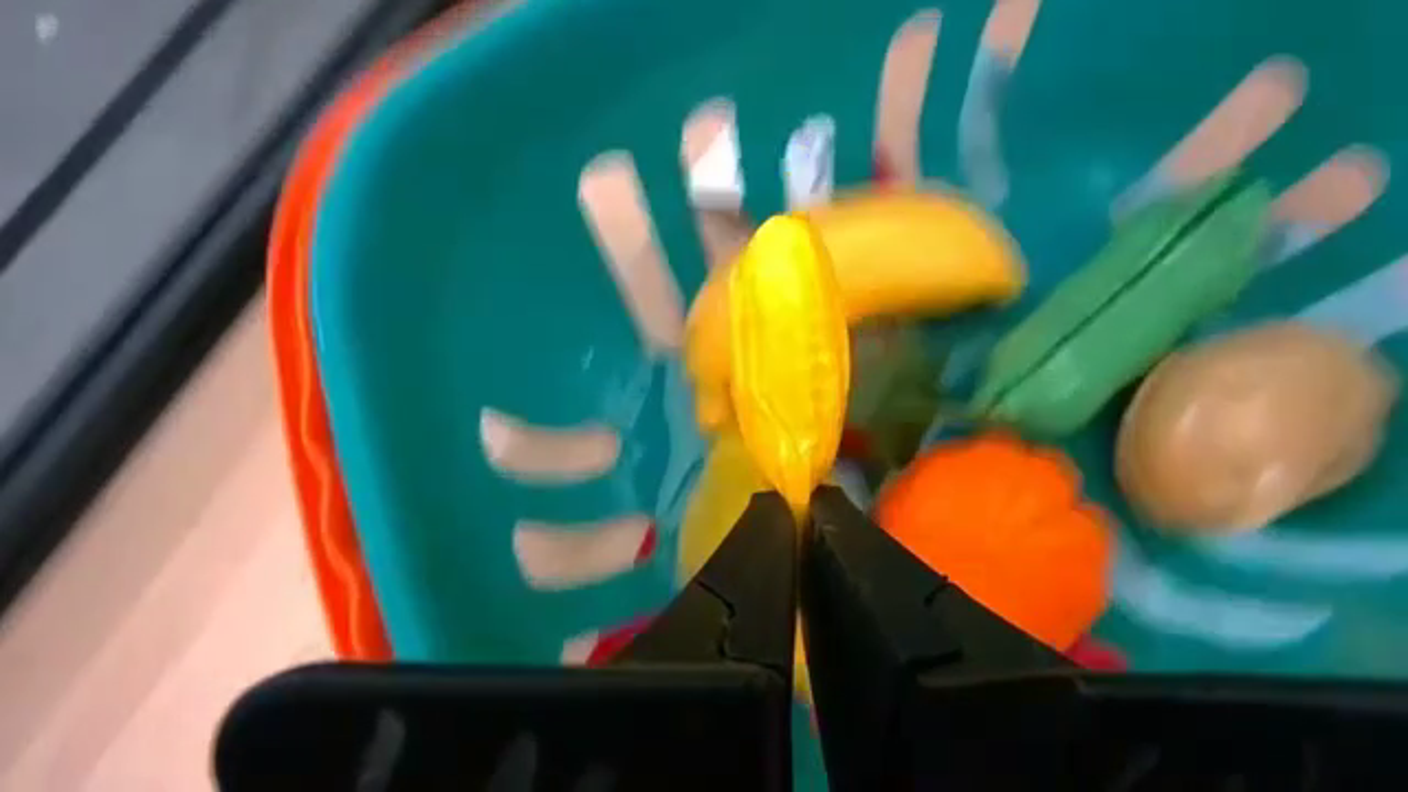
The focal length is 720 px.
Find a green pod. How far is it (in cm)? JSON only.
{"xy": [1123, 298], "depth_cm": 17.5}
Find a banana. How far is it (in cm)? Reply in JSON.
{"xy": [914, 249], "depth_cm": 17.4}
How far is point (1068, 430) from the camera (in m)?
0.172
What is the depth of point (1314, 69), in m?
0.152
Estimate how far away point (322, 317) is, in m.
0.114
